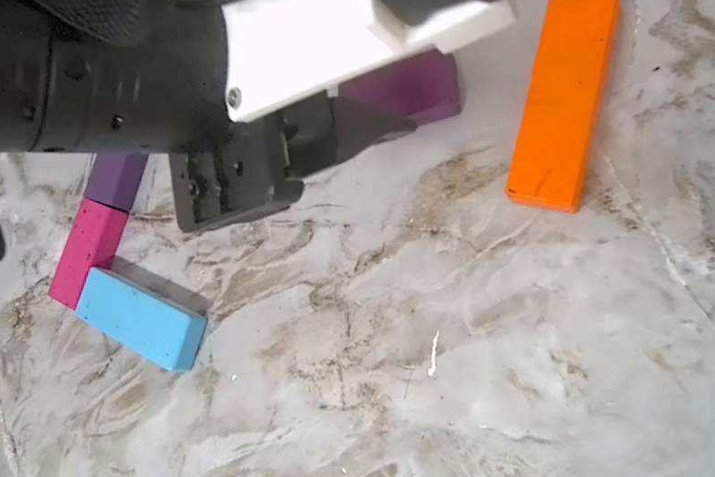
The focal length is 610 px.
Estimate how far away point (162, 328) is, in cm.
32.3
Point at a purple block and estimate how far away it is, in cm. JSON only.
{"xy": [118, 194], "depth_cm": 36.6}
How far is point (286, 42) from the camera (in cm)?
18.0
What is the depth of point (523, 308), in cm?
25.5
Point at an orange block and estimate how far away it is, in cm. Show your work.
Location: (546, 179)
Opposite edges: (530, 88), (600, 103)
Size in pixels = sqrt((600 - 530)^2 + (103 - 88)^2) = 72 px
True size ≈ 2.9 cm
Distance = focal length * true size / size in pixels = 610 * 2.9 / 72 = 24.6 cm
